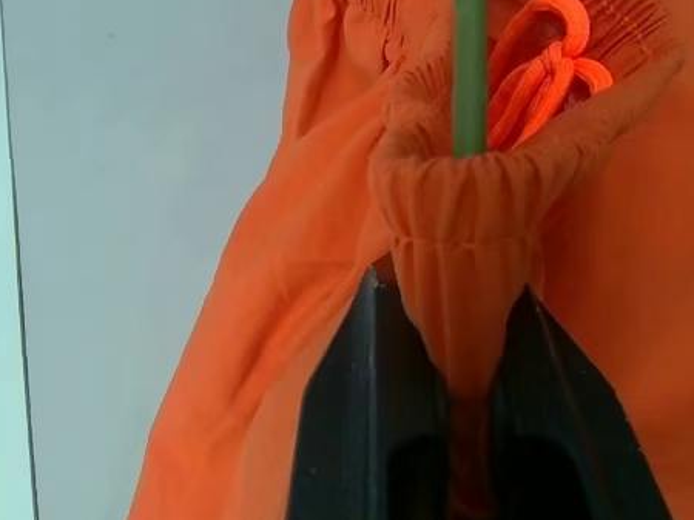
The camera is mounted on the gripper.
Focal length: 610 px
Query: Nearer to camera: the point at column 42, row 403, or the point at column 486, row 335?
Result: That's the point at column 486, row 335.
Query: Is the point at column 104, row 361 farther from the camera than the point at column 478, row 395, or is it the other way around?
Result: The point at column 104, row 361 is farther.
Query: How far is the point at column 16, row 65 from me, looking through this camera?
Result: That's 365 mm.
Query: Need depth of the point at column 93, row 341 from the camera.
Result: Somewhere near 293 mm.
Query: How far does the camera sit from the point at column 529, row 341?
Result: Roughly 65 mm from the viewpoint.
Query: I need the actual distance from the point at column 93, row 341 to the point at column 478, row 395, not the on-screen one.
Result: Somewhere around 264 mm.
